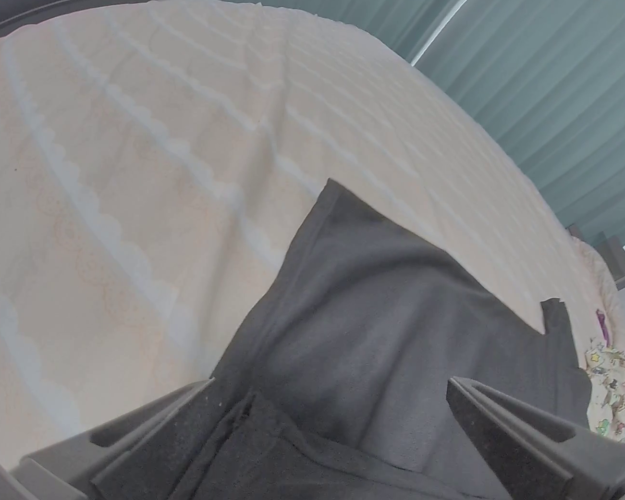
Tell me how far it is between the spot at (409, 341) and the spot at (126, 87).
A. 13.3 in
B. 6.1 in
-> A.
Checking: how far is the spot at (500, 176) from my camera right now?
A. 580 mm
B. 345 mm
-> A.
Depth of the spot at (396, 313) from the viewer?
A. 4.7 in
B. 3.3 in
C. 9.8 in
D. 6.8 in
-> D.
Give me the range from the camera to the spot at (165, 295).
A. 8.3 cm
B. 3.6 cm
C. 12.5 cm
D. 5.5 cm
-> C.
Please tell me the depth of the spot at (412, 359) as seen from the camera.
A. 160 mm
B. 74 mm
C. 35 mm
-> A.
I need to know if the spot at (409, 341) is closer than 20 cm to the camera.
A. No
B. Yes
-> B.
